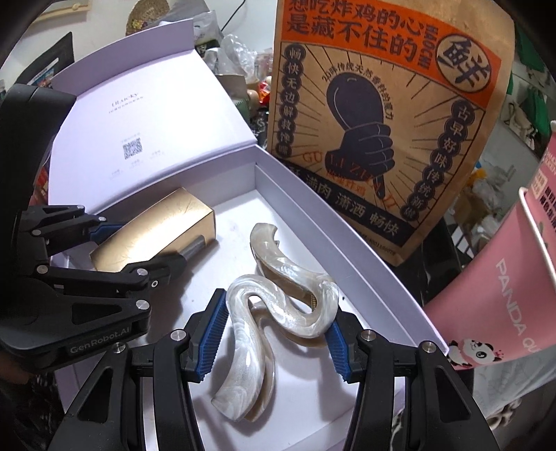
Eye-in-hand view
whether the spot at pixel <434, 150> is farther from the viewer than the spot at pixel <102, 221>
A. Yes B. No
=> B
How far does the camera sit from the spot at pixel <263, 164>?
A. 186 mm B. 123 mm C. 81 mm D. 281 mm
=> A
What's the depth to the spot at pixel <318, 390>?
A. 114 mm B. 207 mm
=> A
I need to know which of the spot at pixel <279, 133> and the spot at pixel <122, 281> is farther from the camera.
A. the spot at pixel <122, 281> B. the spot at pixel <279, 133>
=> B
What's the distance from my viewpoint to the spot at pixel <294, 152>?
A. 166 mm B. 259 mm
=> A
